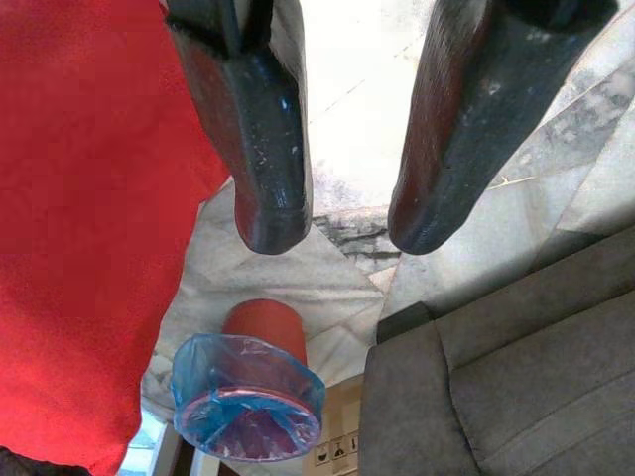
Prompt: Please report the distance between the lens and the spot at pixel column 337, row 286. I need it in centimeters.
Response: 88

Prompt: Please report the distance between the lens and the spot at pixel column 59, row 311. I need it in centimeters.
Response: 29

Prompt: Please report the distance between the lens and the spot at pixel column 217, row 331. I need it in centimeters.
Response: 97

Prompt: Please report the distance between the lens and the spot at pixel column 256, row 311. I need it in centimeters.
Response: 86

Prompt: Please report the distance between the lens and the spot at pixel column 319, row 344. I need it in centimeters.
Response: 99

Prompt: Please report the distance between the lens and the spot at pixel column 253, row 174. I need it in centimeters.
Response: 7

